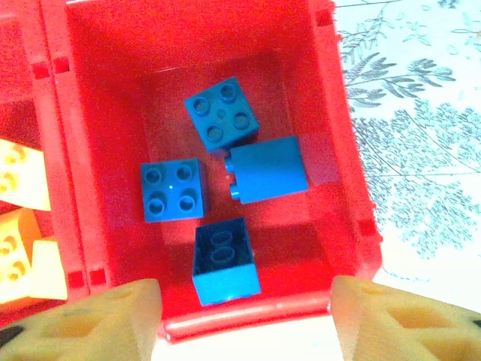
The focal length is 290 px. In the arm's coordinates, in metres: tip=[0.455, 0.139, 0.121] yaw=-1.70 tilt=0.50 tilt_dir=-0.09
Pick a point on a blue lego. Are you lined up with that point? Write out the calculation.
Blue lego: at (224, 274)
Spot straight below the gripper: (247, 257)
Offset right in the image ≈ -0.012 m
Offset up in the image ≈ -0.008 m
Image right, in the arm's axes = (cos(yaw), sin(yaw)) = (cos(-1.70), sin(-1.70)) = (-0.129, -0.992)
Image up, in the arm's axes = (-sin(yaw), cos(yaw)) = (0.992, -0.129)
Move = offset right · image right + offset up · image up = -0.012 · (-0.129, -0.992) + (-0.008) · (0.992, -0.129) = (-0.006, 0.013) m
New position = tip + move = (0.455, 0.139) + (-0.006, 0.013) = (0.449, 0.152) m
Length of the move = √((-0.006)² + 0.013²) = 0.014 m
Lined up (within 0.02 m)? 0.014 < 0.02, so yes
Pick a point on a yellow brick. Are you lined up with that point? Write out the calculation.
Yellow brick: at (24, 188)
Spot straight below the gripper: (247, 257)
Offset right in the image ≈ -0.122 m
Offset up in the image ≈ 0.038 m
Image right, in the arm's axes = (cos(yaw), sin(yaw)) = (cos(-1.70), sin(-1.70)) = (-0.129, -0.992)
Image up, in the arm's axes = (-sin(yaw), cos(yaw)) = (0.992, -0.129)
Move = offset right · image right + offset up · image up = -0.122 · (-0.129, -0.992) + 0.038 · (0.992, -0.129) = (0.053, 0.116) m
New position = tip + move = (0.455, 0.139) + (0.053, 0.116) = (0.508, 0.255) m
Length of the move = √(0.053² + 0.116²) = 0.128 m
Lined up (within 0.02 m)? 0.128 ≥ 0.02, so no
